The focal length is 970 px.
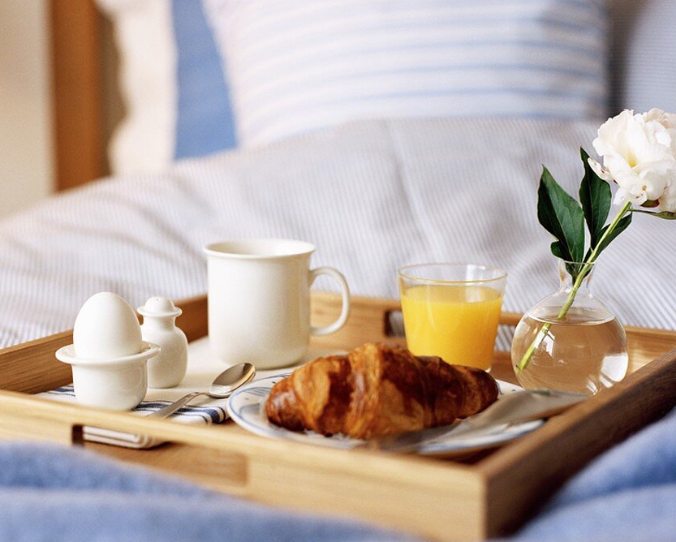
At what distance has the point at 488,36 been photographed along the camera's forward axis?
5.22ft

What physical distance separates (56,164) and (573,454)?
2.06 metres

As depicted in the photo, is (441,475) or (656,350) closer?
(441,475)

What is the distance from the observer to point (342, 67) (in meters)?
1.62

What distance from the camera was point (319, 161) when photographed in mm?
1374

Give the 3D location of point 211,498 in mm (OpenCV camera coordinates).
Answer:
(-74, 133, 564)

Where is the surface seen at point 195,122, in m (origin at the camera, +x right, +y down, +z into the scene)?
(-0.30, -0.31, 2.02)

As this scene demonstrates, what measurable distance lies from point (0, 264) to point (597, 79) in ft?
3.35

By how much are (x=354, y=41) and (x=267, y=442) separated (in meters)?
1.14

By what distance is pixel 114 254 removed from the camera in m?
1.23

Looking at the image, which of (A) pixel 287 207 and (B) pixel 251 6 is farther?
(B) pixel 251 6

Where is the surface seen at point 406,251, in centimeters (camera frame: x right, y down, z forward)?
(8, -2, 120)

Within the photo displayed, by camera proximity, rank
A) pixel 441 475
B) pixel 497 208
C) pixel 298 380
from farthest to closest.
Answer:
pixel 497 208, pixel 298 380, pixel 441 475

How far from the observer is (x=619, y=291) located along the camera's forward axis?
109 cm

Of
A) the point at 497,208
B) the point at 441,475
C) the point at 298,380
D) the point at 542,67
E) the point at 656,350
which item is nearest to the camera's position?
the point at 441,475

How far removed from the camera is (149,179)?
1463mm

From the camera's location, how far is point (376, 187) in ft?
4.30

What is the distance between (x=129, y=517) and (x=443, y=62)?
121cm

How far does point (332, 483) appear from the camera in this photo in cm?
57

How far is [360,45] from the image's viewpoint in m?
1.61

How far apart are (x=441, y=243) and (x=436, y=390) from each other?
538mm

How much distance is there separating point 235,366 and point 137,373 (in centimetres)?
13

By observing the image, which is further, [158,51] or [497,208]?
[158,51]
